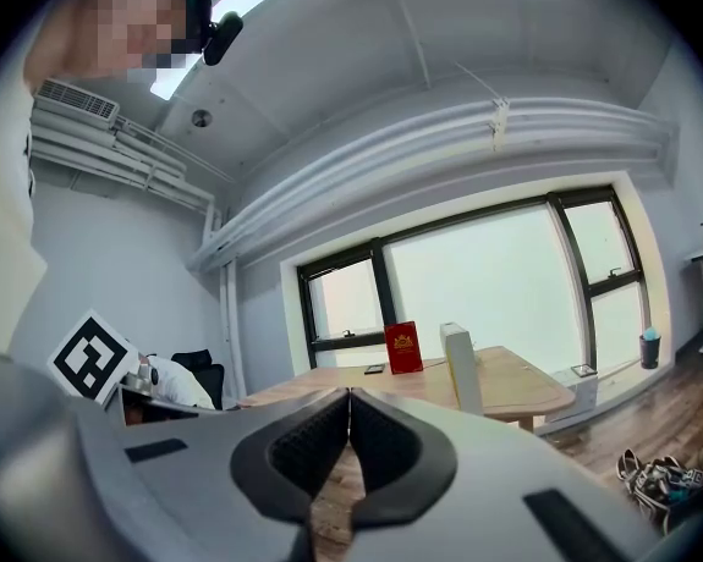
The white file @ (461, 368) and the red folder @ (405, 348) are 56 cm apart.
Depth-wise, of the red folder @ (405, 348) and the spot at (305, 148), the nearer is the red folder @ (405, 348).
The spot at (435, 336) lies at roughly 144 cm from the camera.
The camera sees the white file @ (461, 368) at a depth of 39 cm.
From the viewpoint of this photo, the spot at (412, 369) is 90 cm away.
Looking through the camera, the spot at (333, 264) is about 189 cm away.
